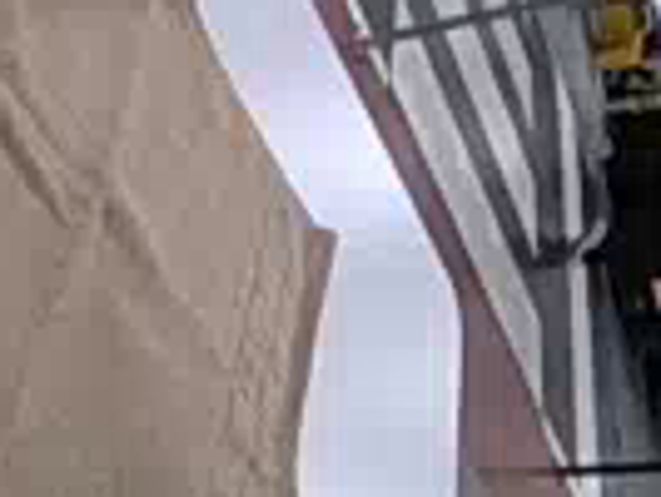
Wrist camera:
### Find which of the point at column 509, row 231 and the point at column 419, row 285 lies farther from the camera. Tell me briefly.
The point at column 509, row 231 is deeper.

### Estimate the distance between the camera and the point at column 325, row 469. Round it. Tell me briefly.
Approximately 0.7 m.

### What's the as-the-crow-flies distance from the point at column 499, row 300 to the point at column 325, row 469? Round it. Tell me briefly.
4.5 m or so.

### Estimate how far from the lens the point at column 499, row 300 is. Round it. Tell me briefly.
Somewhere near 5.1 m.

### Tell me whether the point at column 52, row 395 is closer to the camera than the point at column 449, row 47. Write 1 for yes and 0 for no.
1

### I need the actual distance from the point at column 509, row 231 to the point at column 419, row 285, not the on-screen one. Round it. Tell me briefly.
Best guess: 4.9 m.

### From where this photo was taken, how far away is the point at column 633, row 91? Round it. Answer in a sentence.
The camera is 9.0 m from the point at column 633, row 91.

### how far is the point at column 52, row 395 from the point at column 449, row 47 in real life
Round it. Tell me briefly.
Around 4.8 m.

